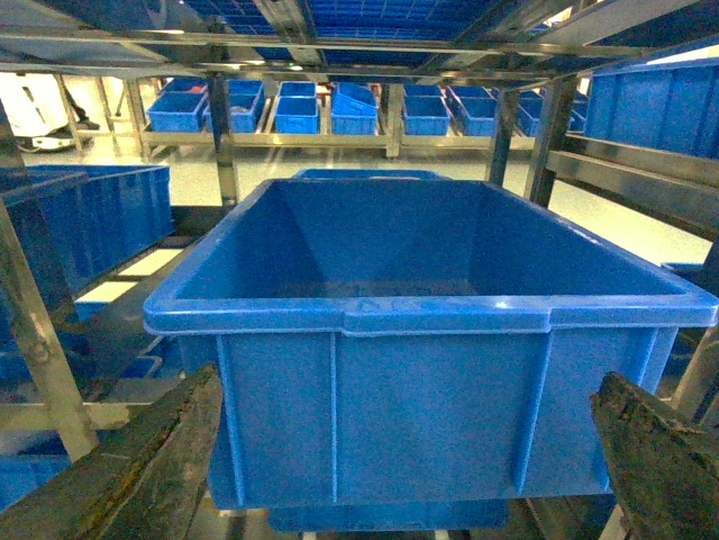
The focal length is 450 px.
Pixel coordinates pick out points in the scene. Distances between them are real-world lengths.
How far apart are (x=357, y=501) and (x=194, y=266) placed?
0.21 meters

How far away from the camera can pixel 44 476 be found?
2.272ft

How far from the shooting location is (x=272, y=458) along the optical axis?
0.30 m

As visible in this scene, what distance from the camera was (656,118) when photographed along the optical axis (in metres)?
0.86

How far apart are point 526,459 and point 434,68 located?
67.9 centimetres

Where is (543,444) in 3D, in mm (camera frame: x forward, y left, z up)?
(312, -124, -116)

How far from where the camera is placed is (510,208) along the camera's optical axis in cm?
59.0

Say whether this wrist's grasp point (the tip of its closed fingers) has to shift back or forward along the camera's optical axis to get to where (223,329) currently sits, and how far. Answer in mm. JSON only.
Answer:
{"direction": "forward", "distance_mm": 149}

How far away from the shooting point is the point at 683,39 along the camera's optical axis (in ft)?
1.83

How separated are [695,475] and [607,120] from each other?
113.3 centimetres

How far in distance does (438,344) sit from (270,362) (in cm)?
10.1

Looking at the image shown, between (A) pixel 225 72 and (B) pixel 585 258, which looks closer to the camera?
(B) pixel 585 258

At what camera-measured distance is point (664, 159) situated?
704 millimetres

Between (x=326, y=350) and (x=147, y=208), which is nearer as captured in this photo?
(x=326, y=350)

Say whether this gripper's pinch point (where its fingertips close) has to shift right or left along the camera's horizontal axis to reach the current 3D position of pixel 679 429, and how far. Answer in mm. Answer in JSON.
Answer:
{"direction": "right", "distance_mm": 46}

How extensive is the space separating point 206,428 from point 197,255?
0.27 m

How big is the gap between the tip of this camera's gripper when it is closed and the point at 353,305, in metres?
0.16

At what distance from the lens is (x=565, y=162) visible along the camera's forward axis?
950mm

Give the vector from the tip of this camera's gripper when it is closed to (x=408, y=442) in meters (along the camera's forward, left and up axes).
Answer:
(0.202, -0.020, -0.088)

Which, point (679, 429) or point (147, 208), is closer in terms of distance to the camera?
point (679, 429)

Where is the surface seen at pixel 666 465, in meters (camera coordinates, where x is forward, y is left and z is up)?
(0.077, -0.052, -0.032)

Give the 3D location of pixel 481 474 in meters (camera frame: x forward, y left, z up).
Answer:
(0.320, -0.083, -0.140)

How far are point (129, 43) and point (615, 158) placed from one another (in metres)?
0.82

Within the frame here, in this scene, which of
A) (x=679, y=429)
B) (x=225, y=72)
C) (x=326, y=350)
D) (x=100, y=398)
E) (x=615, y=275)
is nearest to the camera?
(x=679, y=429)

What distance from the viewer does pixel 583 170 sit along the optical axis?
0.88 metres

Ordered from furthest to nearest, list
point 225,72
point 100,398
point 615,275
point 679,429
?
point 225,72, point 100,398, point 615,275, point 679,429

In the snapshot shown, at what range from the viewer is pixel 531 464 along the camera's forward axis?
1.045ft
